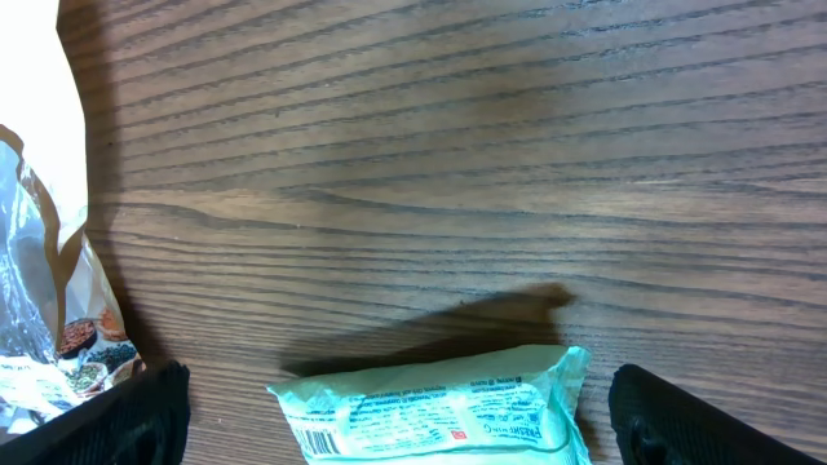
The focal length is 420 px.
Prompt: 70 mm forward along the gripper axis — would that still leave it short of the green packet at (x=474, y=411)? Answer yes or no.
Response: no

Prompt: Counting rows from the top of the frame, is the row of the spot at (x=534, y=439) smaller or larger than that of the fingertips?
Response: larger

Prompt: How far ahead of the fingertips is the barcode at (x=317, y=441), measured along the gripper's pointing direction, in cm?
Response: 4.1 cm

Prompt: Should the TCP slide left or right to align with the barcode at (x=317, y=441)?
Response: left

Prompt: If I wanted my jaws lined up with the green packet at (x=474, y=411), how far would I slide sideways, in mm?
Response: right by 22 mm

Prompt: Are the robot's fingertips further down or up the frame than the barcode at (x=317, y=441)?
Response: up

